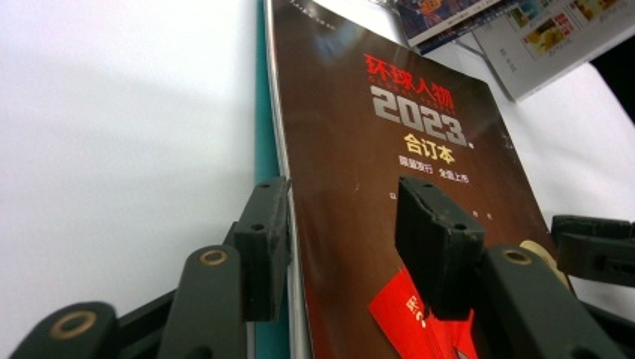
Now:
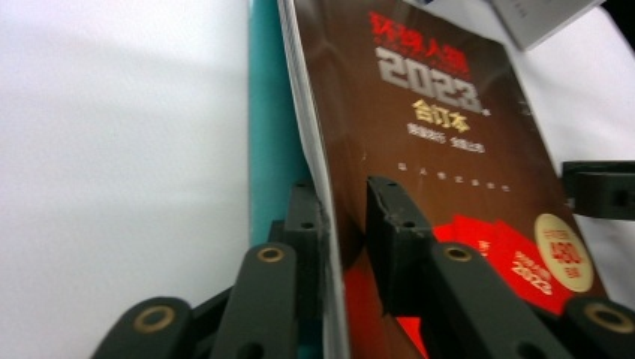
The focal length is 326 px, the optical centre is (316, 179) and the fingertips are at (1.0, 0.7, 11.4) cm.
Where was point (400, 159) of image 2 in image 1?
[391, 189]
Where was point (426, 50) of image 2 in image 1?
[415, 87]
